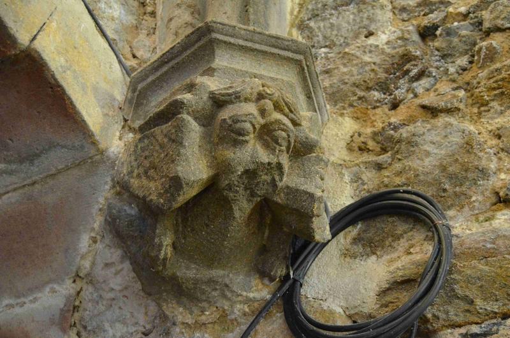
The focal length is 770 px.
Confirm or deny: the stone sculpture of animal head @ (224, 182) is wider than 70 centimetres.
No.
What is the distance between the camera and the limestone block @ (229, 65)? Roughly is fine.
Approx. 120 centimetres.
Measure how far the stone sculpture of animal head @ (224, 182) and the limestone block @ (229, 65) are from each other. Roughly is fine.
Approx. 23 centimetres.
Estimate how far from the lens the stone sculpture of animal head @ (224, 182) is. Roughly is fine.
Approx. 106 centimetres.
